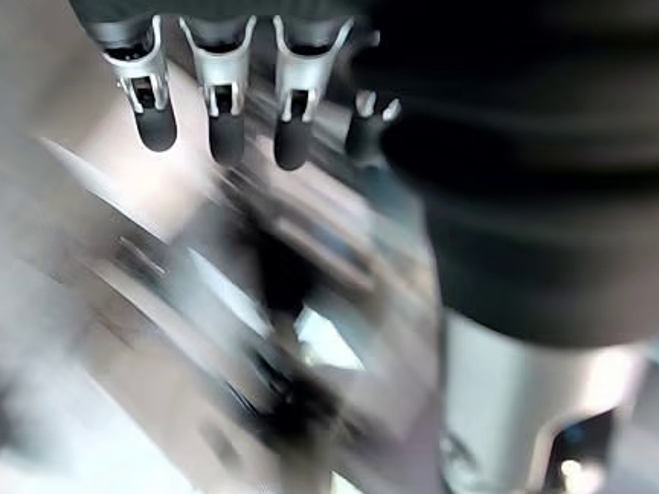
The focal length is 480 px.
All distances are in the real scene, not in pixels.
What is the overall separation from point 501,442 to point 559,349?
0.066 meters

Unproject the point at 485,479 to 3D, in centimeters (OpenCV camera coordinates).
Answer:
(4.6, 6.9, 14.5)

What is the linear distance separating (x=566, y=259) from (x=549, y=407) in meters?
0.065

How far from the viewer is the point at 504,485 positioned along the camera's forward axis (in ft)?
0.469

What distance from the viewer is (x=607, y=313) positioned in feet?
0.218

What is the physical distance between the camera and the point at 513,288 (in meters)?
0.069

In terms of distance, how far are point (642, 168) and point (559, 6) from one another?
0.76 inches

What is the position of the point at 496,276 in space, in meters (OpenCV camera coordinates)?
(0.024, 0.004, 0.069)

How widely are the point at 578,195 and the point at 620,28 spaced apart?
0.017 metres

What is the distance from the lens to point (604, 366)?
0.076 meters

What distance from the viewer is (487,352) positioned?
0.359ft

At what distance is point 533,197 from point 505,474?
111 mm

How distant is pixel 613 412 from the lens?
119mm

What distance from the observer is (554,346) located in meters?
0.073

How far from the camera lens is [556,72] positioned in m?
0.046

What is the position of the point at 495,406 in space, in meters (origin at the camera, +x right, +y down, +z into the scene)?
(0.040, 0.039, 0.119)

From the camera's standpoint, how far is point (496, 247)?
65mm
